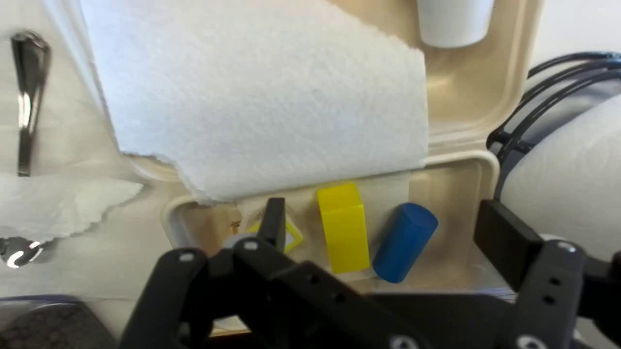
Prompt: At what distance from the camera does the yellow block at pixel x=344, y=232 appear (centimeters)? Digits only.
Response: 25.0

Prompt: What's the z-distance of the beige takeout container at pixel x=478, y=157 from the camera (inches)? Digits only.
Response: 9.1

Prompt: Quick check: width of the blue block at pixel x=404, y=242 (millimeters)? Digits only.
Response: 34

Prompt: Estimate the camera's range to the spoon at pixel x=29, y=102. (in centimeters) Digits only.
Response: 22.4

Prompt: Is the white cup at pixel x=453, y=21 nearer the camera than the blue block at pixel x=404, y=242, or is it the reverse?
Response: white cup

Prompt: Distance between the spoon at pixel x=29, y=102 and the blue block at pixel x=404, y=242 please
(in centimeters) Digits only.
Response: 26.7

